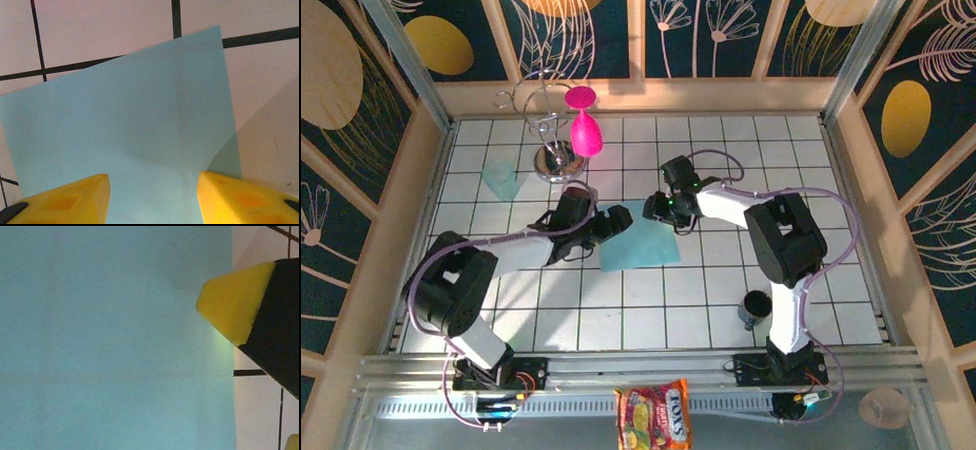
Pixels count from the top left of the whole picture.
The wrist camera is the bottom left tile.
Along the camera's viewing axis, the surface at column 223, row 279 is 6.3 inches out.
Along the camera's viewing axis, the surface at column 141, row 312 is 6.9 inches out.
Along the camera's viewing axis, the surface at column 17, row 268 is 5.0 inches out.
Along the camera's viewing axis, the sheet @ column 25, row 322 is 5.2 inches out.
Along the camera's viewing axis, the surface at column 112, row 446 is 6.5 inches out.
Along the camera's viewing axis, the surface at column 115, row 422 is 6.5 inches out.
